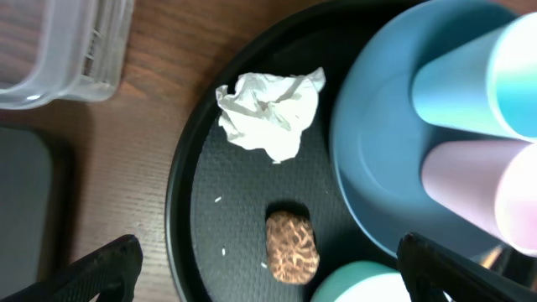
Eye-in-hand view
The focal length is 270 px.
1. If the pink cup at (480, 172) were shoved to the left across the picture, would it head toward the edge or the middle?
The middle
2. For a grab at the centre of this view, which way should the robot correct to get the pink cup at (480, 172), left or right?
Right
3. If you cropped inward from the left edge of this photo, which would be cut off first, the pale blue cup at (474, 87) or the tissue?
The tissue
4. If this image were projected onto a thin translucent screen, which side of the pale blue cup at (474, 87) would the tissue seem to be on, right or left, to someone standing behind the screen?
Right
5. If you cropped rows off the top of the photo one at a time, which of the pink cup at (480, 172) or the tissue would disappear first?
The tissue
